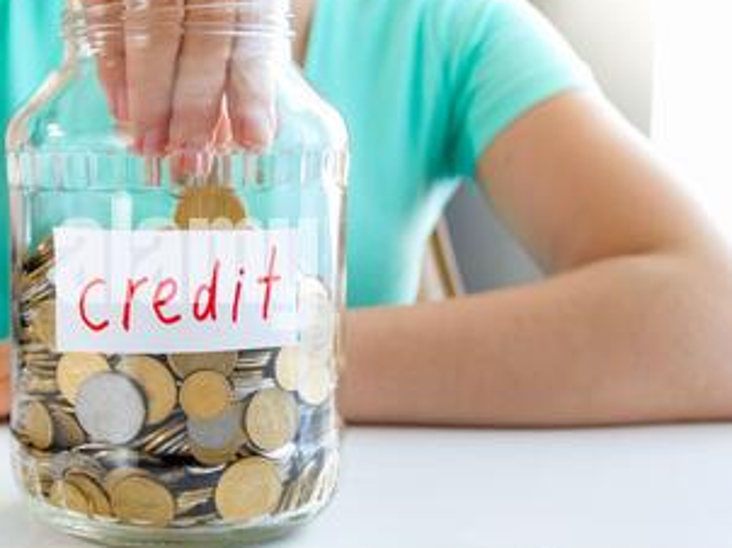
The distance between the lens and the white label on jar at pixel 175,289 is 610 millimeters.
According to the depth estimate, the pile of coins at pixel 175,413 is 610 millimeters from the camera.
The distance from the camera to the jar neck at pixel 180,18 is 625 millimeters.
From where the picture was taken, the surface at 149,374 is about 610 millimeters away.
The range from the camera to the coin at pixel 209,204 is 626 millimeters.
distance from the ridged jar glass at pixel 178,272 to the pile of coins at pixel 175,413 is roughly 48 millimeters
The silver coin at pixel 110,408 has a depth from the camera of 616 millimeters.
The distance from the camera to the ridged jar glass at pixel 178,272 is 613 millimeters.
